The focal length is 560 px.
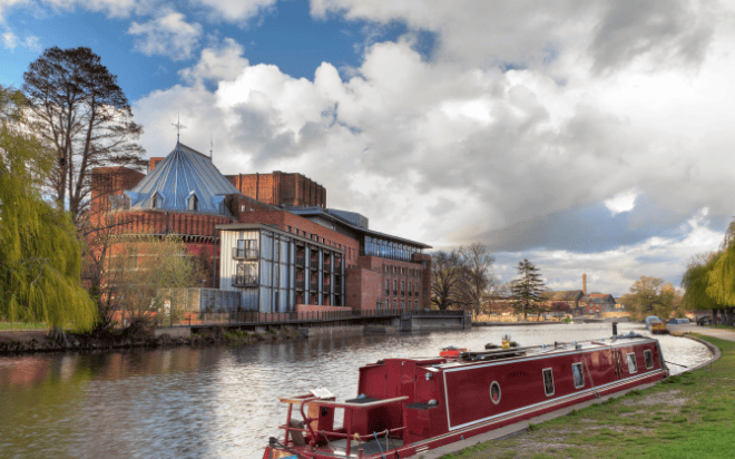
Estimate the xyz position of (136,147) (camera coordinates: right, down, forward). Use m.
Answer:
(-14.84, -5.24, 37.31)

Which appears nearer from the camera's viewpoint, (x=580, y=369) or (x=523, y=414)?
(x=523, y=414)

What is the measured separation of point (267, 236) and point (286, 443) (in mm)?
47516

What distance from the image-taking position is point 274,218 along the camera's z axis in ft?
212

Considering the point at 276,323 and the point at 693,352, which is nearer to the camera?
the point at 693,352

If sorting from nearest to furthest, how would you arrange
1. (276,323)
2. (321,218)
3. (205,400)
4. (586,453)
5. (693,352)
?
(586,453) → (205,400) → (693,352) → (276,323) → (321,218)

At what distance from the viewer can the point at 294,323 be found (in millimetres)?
56756

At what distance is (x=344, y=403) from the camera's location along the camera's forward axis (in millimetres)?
8977

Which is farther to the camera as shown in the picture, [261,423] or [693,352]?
[693,352]

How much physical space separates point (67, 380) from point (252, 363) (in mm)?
9260

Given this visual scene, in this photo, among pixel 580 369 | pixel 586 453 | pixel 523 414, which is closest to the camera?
pixel 586 453

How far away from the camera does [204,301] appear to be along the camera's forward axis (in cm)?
4848

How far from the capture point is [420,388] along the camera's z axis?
10.0 metres

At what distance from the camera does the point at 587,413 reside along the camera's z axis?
1199 centimetres

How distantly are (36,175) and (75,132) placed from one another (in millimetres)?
21288

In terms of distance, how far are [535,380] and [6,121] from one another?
1614 centimetres

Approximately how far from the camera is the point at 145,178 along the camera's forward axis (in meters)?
76.6

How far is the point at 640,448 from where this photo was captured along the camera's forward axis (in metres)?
8.42

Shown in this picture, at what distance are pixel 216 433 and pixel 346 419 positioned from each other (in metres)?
5.98

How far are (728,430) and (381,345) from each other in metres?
38.3

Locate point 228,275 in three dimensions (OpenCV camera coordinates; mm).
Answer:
(-13345, 4497, 55166)

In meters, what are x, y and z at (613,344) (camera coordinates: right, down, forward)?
(7.59, 3.57, 17.00)

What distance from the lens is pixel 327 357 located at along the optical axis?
1350 inches
